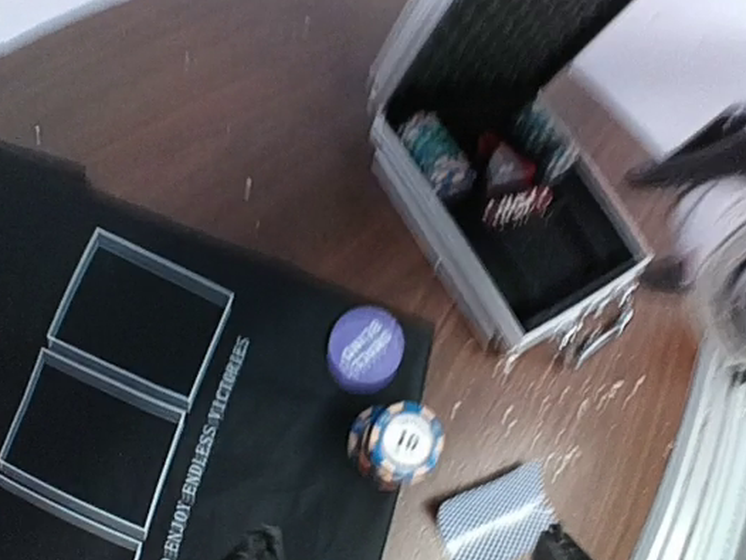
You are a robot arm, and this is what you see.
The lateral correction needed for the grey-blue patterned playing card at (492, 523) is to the right.
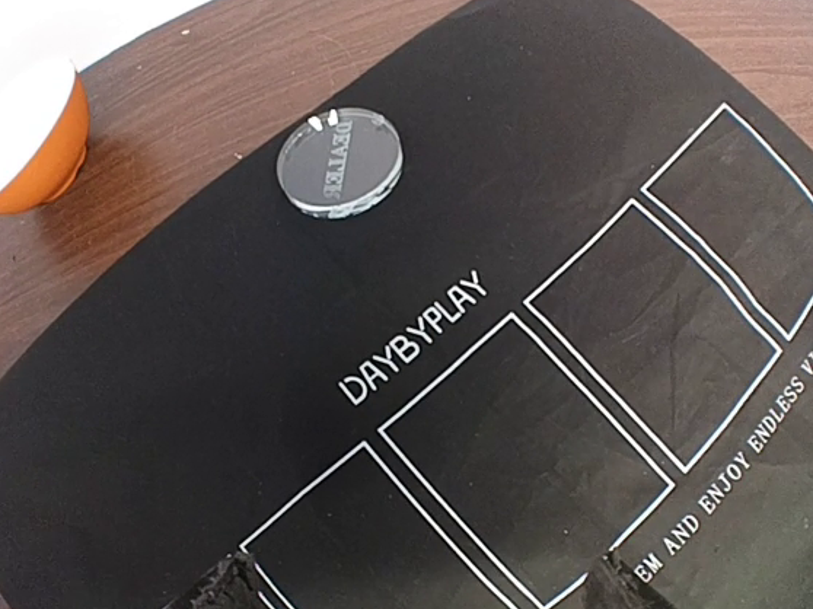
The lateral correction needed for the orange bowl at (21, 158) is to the left.
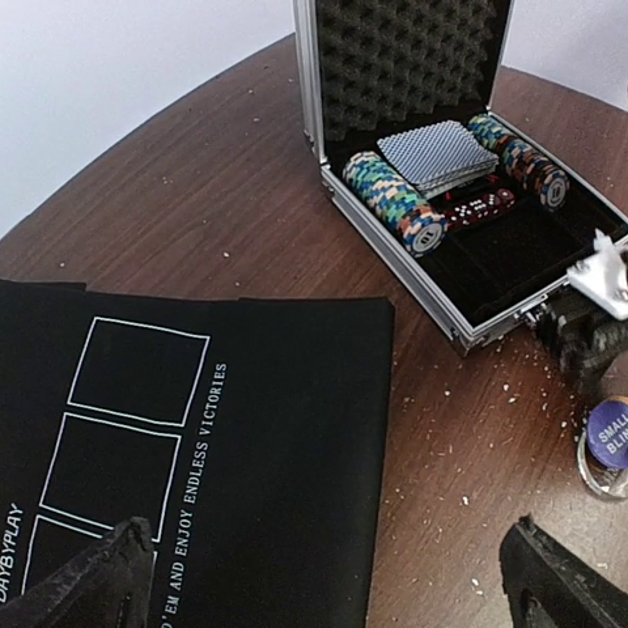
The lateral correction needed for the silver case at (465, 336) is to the right.
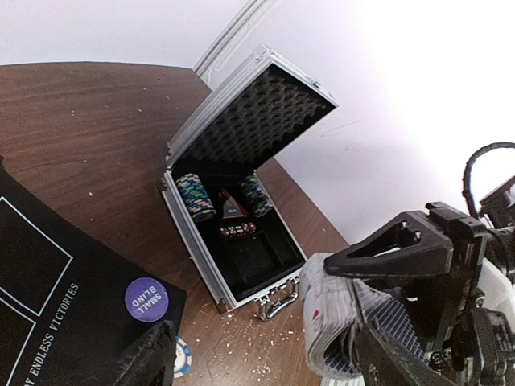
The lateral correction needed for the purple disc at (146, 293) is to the left.
